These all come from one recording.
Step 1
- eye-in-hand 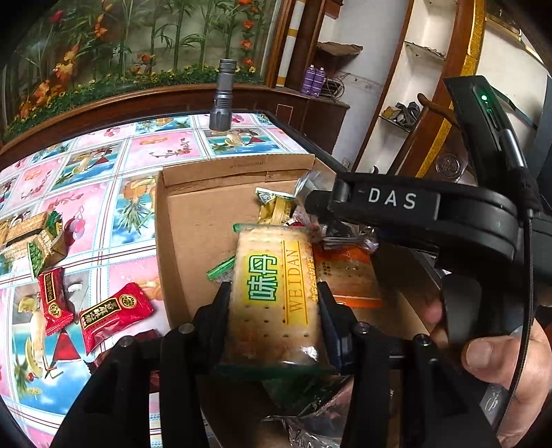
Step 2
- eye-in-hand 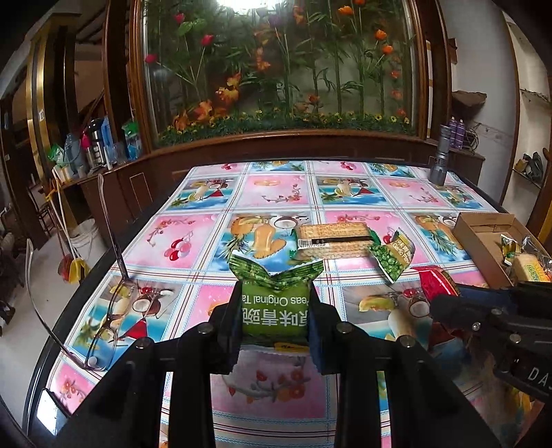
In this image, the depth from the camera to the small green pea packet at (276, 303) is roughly 9 centimetres.
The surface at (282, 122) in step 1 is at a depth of 47 centimetres.
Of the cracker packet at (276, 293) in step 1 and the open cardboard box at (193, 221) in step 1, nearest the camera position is the cracker packet.
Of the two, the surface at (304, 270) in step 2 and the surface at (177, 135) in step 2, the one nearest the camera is the surface at (304, 270) in step 2.
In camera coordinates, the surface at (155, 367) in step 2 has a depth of 6 centimetres.
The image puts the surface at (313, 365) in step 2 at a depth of 14 centimetres.
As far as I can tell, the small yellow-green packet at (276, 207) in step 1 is 19 centimetres from the camera.
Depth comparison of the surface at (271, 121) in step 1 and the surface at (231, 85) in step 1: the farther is the surface at (271, 121) in step 1.
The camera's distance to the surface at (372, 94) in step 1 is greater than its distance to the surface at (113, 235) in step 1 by 96 centimetres.
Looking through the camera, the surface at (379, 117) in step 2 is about 108 centimetres away.
